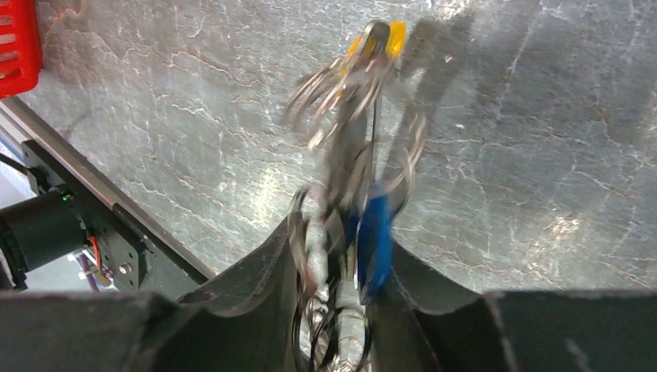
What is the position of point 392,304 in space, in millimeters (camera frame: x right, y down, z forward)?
(13, 24, 80)

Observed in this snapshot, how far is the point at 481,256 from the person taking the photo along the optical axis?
0.166 m

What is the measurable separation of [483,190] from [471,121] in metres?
0.028

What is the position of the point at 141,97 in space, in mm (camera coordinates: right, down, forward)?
(-129, -61, 268)

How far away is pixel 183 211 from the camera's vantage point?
0.293 metres

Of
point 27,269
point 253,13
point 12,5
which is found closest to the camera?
point 253,13

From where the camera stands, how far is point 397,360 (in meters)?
0.075

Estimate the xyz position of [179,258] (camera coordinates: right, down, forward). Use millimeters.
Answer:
(-126, 61, 331)

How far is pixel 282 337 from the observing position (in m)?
0.105

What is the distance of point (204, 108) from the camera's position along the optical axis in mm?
234

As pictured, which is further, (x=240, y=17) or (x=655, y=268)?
(x=240, y=17)

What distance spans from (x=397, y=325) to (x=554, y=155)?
98 millimetres

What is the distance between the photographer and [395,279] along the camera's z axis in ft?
0.281

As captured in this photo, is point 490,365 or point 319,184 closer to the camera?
point 490,365

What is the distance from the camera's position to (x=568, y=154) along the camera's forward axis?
13.2cm

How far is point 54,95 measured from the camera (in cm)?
34.7

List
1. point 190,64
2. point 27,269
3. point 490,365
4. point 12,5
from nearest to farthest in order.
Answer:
point 490,365, point 190,64, point 12,5, point 27,269

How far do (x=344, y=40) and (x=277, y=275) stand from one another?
4.36 inches

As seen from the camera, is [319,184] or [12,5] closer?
[319,184]

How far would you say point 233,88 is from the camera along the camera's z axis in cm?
21.4

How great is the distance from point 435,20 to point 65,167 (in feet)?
1.291

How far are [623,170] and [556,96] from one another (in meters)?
0.032

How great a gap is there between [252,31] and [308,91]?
0.151 feet
